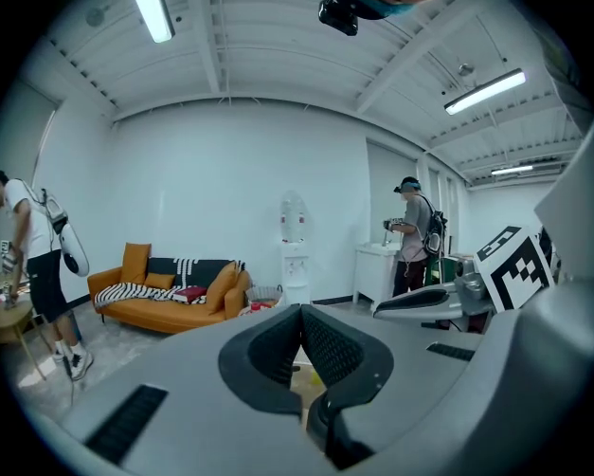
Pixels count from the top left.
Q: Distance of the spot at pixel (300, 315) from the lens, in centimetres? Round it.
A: 10 centimetres
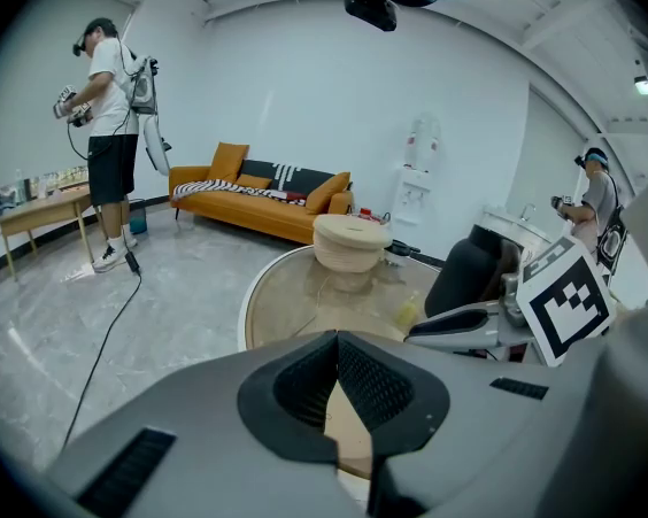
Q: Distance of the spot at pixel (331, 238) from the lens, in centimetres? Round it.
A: 36 centimetres
